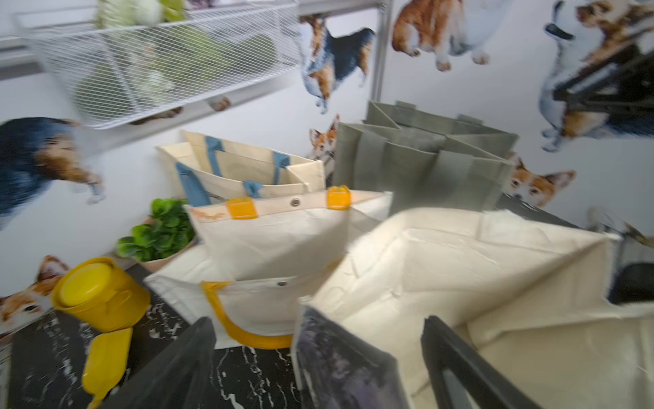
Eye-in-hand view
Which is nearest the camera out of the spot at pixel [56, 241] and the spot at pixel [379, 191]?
the spot at pixel [379, 191]

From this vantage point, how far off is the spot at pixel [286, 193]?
37 cm

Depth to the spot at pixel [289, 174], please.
40 cm

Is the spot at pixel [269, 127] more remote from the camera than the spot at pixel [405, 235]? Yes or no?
yes

